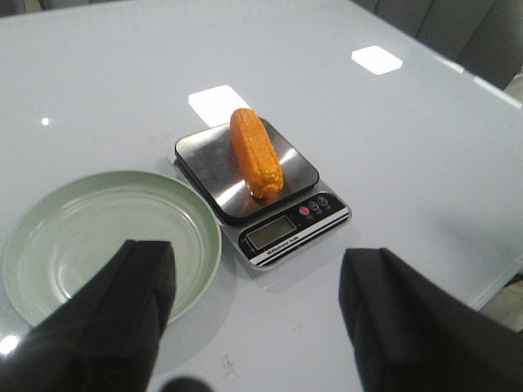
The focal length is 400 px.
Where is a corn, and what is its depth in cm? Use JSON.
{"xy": [260, 167], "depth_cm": 42.0}
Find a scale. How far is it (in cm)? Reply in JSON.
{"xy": [267, 229], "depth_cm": 42.9}
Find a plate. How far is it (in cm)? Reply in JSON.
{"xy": [71, 233], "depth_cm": 41.0}
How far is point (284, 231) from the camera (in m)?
0.43
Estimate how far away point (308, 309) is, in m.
0.40
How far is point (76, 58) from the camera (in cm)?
64.8
